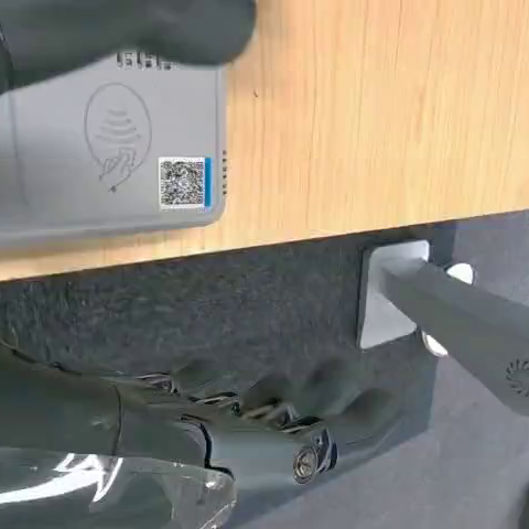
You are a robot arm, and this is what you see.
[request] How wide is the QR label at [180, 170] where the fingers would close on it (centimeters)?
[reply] 2.0 cm
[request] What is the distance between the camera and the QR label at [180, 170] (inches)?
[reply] 8.1 in
